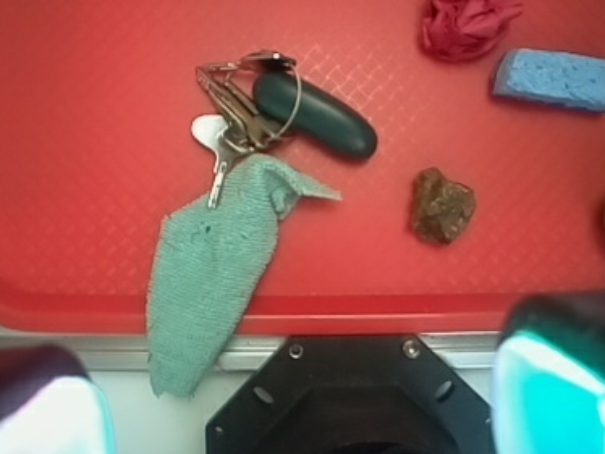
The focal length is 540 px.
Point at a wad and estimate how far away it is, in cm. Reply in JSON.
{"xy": [468, 10], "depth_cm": 27.7}
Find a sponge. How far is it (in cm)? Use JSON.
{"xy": [560, 79], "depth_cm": 27.6}
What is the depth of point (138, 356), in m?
0.276
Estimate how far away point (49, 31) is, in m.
0.287
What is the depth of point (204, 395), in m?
0.275
